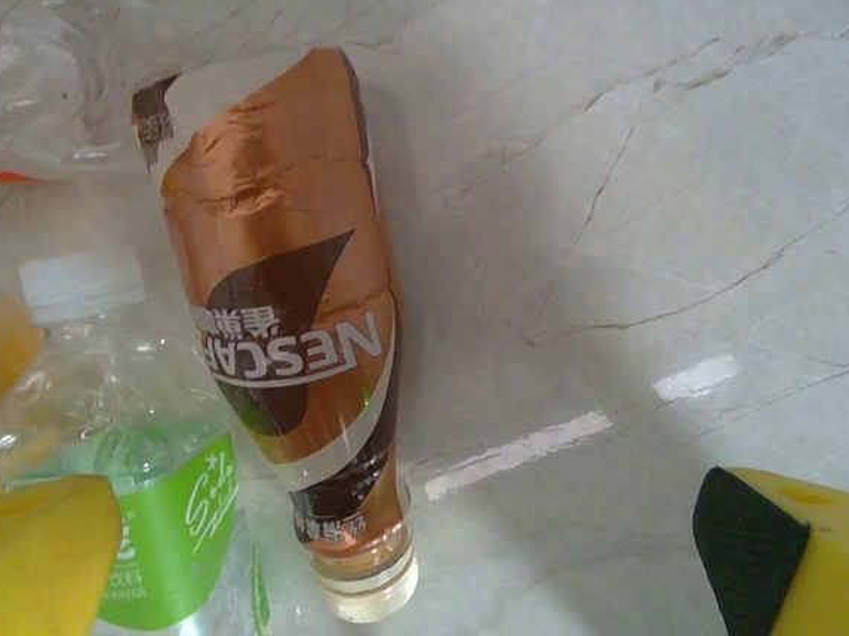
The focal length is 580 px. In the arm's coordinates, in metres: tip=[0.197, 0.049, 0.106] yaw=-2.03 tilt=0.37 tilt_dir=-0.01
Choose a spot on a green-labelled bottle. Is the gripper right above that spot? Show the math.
Green-labelled bottle: pixel (123, 444)
Spot straight below the gripper: (455, 353)
Error right in the picture ≈ -0.092 m
Error up in the picture ≈ -0.020 m
Picture right, in the arm's axes = (cos(yaw), sin(yaw)) = (cos(-2.03), sin(-2.03)) = (-0.443, -0.896)
Picture up, in the arm's axes = (-sin(yaw), cos(yaw)) = (0.896, -0.443)
Move = error right * picture right + error up * picture up = -0.092 * (-0.443, -0.896) + (-0.020) * (0.896, -0.443) = (0.023, 0.091) m
New position = tip + move = (0.197, 0.049) + (0.023, 0.091) = (0.220, 0.140) m
Distance to move = sqrt(0.023^2 + 0.091^2) = 0.094 m
Lined up (within 0.02 m)? 0.094 >= 0.02, so no
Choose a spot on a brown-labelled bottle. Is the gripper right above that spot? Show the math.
Brown-labelled bottle: pixel (286, 325)
Spot straight below the gripper: (455, 353)
Error right in the picture ≈ -0.034 m
Error up in the picture ≈ 0.020 m
Picture right, in the arm's axes = (cos(yaw), sin(yaw)) = (cos(-2.03), sin(-2.03)) = (-0.443, -0.896)
Picture up, in the arm's axes = (-sin(yaw), cos(yaw)) = (0.896, -0.443)
Move = error right * picture right + error up * picture up = -0.034 * (-0.443, -0.896) + 0.020 * (0.896, -0.443) = (0.033, 0.022) m
New position = tip + move = (0.197, 0.049) + (0.033, 0.022) = (0.230, 0.071) m
Distance to move = sqrt(0.033^2 + 0.022^2) = 0.040 m
Lined up (within 0.02 m)? 0.040 >= 0.02, so no
